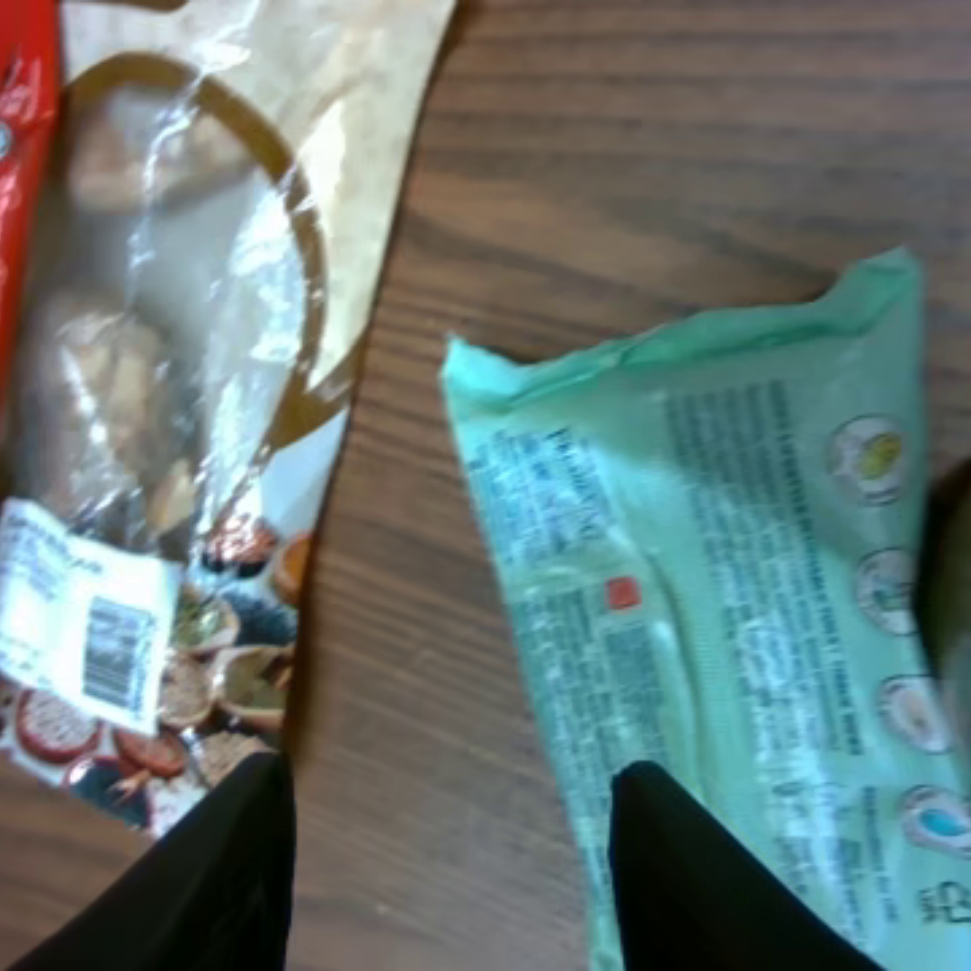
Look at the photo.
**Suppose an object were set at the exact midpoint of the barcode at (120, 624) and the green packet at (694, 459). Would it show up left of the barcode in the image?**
no

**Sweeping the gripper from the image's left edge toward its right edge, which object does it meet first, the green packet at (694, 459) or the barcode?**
the barcode

